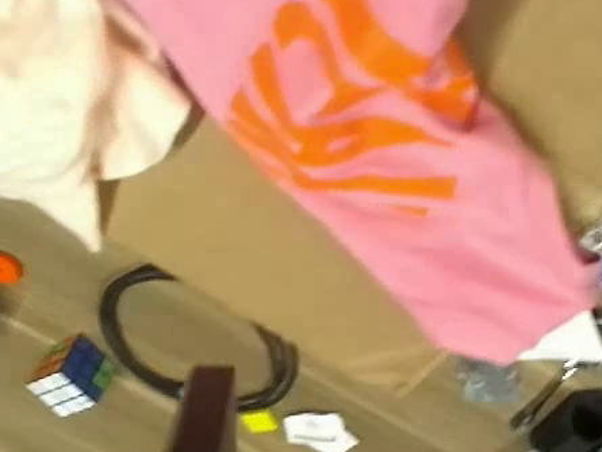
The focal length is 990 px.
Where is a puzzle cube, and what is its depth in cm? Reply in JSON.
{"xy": [71, 378], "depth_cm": 106.9}
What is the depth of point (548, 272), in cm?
47.9
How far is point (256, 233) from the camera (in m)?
0.542
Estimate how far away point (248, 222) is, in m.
0.537
